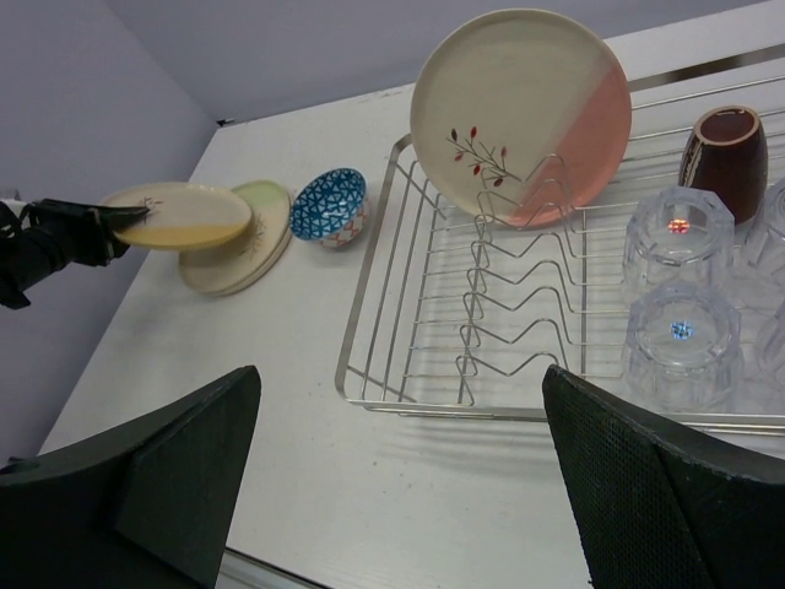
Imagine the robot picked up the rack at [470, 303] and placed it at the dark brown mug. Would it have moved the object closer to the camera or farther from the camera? Closer
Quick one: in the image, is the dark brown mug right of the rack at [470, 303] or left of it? Right
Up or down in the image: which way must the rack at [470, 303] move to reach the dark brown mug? Up
